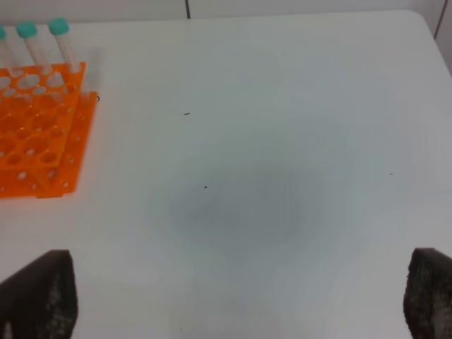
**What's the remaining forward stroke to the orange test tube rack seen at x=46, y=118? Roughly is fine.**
That'd be 37 cm.

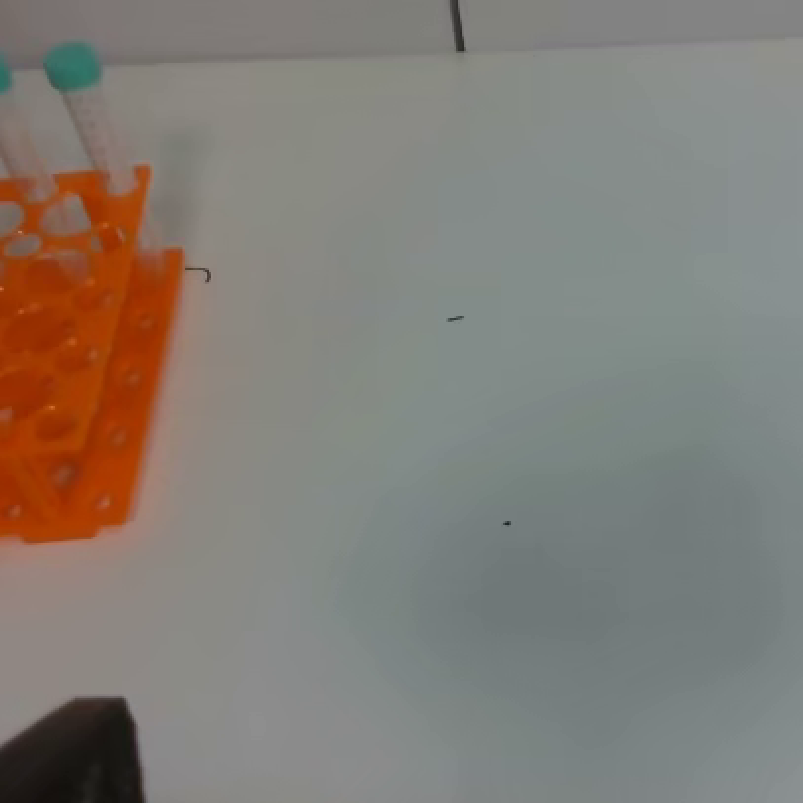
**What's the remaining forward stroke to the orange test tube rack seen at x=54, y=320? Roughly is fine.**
That'd be 38 cm.

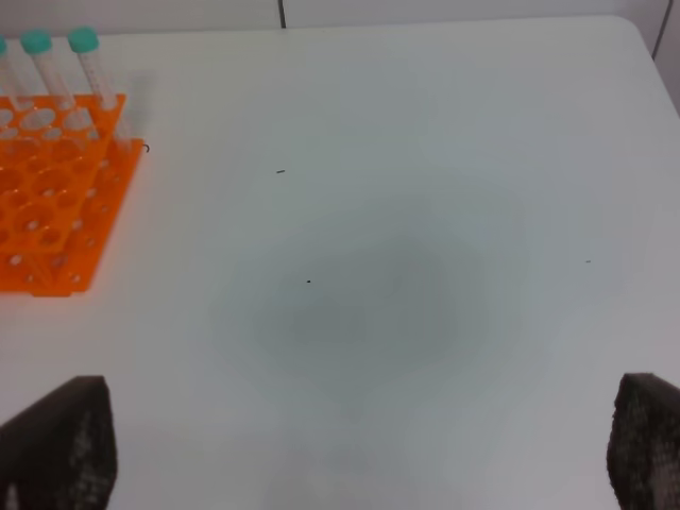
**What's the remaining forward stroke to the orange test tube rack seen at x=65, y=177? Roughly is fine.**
That'd be 38 cm.

